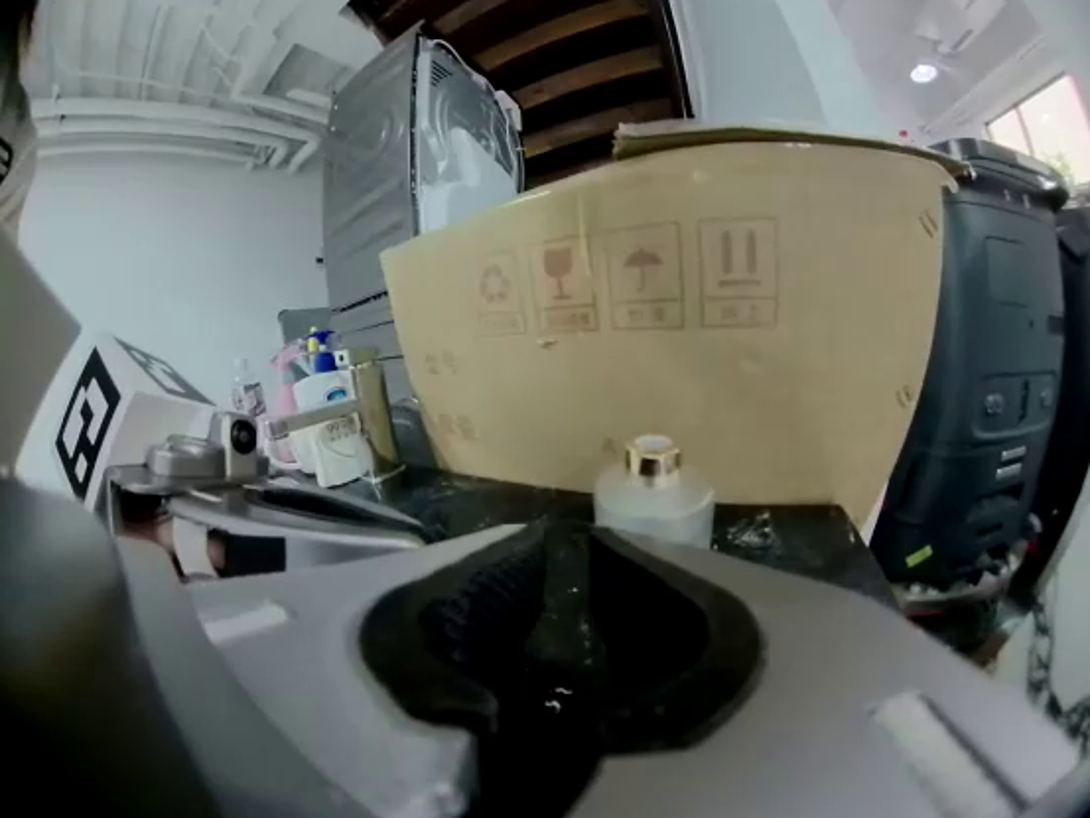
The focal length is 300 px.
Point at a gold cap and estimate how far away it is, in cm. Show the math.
Pixel: (653, 454)
Edges: (625, 456), (681, 456)
Size in pixels = 681 - 625 = 56 px
Physical size ≈ 3.0 cm
Distance = focal length × physical size / size in pixels = 300 × 3.0 / 56 = 16.1 cm
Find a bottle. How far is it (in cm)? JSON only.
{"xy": [653, 495], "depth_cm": 14.3}
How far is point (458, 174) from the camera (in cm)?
69.3
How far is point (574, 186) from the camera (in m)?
0.187
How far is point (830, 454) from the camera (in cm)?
18.4
